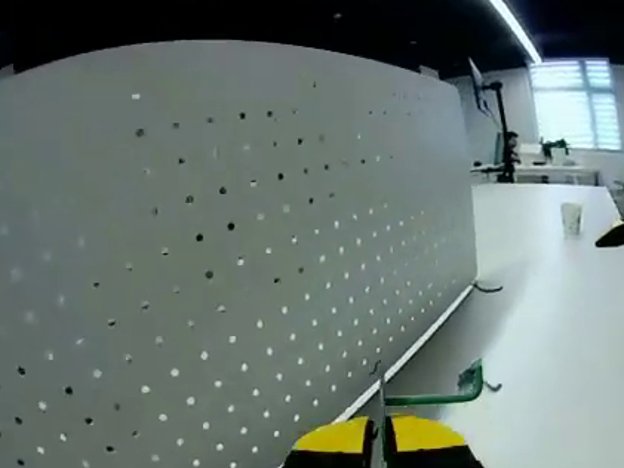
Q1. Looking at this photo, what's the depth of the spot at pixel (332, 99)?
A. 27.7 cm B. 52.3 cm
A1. A.

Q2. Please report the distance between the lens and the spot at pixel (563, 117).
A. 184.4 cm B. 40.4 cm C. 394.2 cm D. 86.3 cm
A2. C.

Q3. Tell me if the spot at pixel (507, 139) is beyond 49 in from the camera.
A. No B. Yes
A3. B.

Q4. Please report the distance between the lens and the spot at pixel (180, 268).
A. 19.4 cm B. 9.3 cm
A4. A.

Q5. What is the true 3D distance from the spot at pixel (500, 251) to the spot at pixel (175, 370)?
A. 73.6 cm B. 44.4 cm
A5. A.

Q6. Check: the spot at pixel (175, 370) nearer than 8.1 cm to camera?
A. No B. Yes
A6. A.

